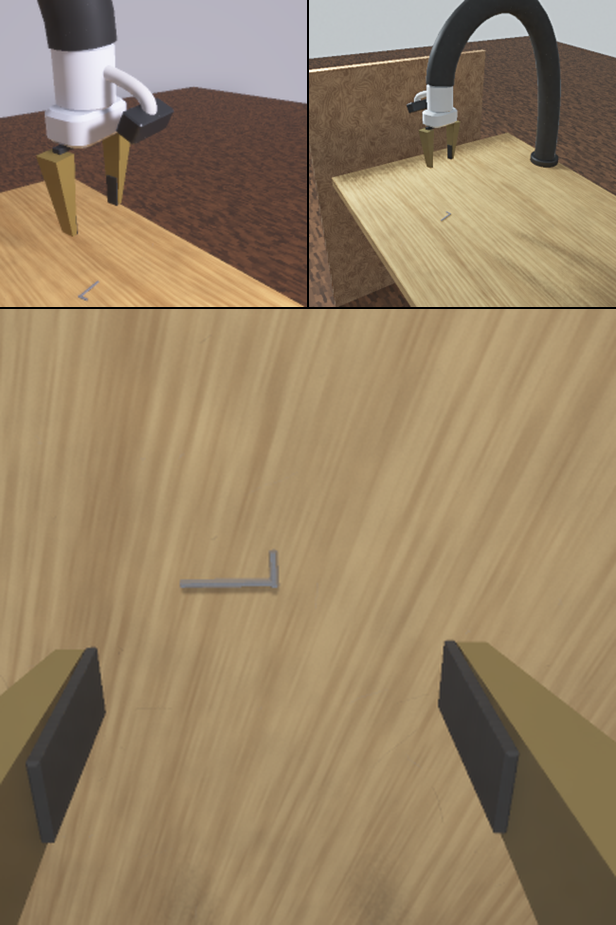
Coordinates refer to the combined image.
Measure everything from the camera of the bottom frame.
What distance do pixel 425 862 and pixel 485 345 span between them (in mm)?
245

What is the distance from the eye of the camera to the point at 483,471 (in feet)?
0.811

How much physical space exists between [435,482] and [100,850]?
25.0cm

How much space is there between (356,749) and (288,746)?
3.1 cm

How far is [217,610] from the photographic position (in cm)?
27.8

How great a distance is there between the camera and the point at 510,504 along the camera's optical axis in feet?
0.831

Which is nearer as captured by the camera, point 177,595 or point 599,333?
point 599,333

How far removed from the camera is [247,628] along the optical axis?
0.281 metres

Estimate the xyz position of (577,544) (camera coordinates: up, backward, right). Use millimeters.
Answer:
(27, -260, 101)

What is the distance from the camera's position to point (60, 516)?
0.848ft

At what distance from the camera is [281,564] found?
0.267m

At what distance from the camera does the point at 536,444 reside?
0.795ft

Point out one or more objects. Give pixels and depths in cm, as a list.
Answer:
- hex key [242, 581]: 26.7 cm

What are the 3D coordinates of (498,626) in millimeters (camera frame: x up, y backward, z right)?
(-4, -278, 77)

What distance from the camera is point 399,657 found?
28.7cm

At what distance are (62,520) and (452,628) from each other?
0.161m
